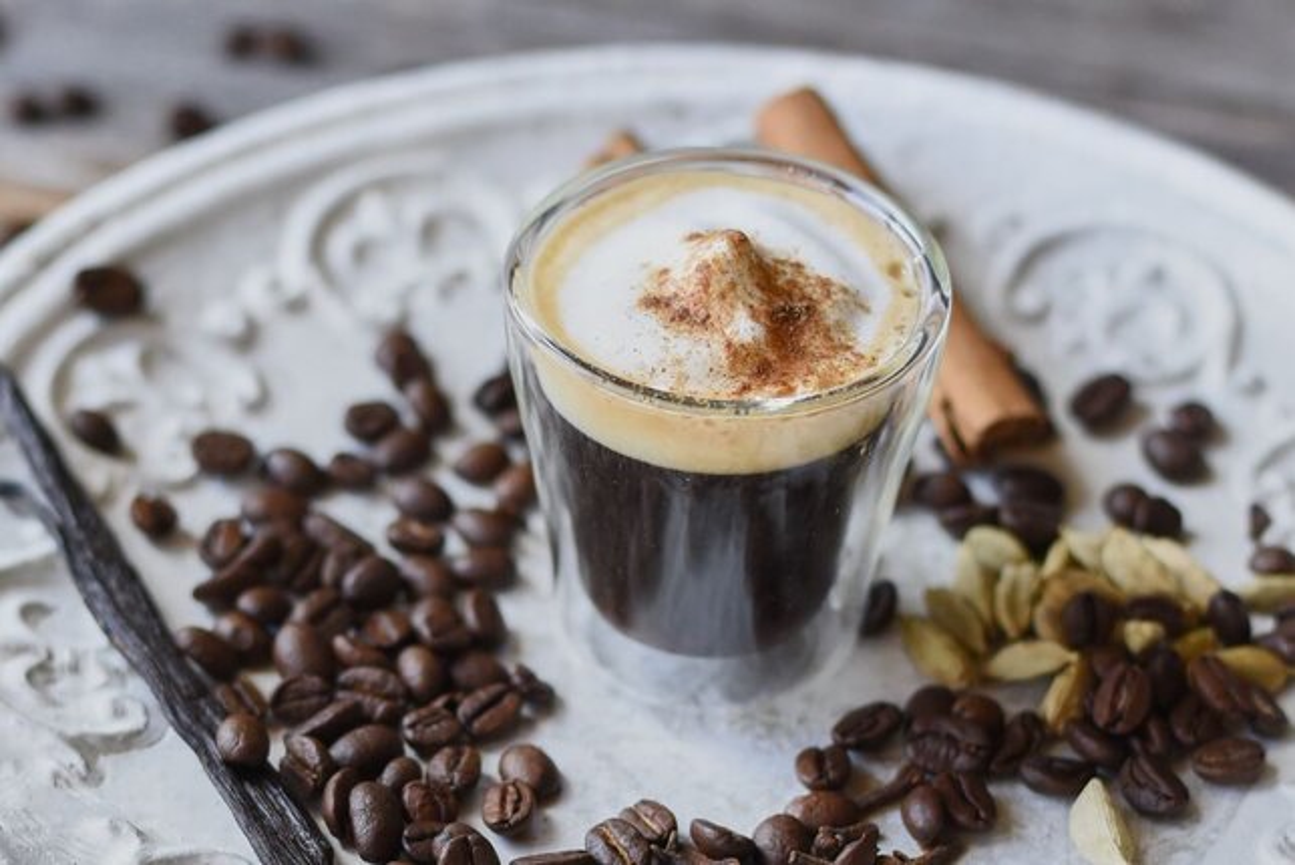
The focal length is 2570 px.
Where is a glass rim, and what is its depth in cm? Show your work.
Pixel: (757, 167)
Edges: (507, 248), (950, 296)
Span in pixels = sqrt((950 - 507)^2 + (296 - 248)^2) = 446 px
Actual span ≈ 6.5 cm
Distance from the camera = focal length * actual span / span in pixels = 2570 * 6.5 / 446 = 37.5 cm
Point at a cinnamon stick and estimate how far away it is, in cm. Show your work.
Pixel: (970, 351)
Edges: (789, 93), (1014, 443)
Span in pixels = sqrt((1014 - 789)^2 + (443 - 93)^2) = 416 px
Actual span ≈ 6.8 cm
Distance from the camera = focal length * actual span / span in pixels = 2570 * 6.8 / 416 = 42.0 cm
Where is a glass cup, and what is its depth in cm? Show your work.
Pixel: (714, 520)
Edges: (698, 693), (743, 153)
Span in pixels = sqrt((743 - 698)^2 + (693 - 153)^2) = 542 px
Actual span ≈ 7.9 cm
Distance from the camera = focal length * actual span / span in pixels = 2570 * 7.9 / 542 = 37.5 cm
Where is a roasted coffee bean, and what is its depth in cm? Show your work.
Pixel: (948, 745)
Edges: (907, 739), (992, 751)
Span in pixels = sqrt((992 - 907)^2 + (751 - 739)^2) = 86 px
Actual span ≈ 1.2 cm
Distance from the camera = focal length * actual span / span in pixels = 2570 * 1.2 / 86 = 35.9 cm
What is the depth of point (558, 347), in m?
0.351
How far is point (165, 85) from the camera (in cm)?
55.3
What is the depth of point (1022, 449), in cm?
42.2
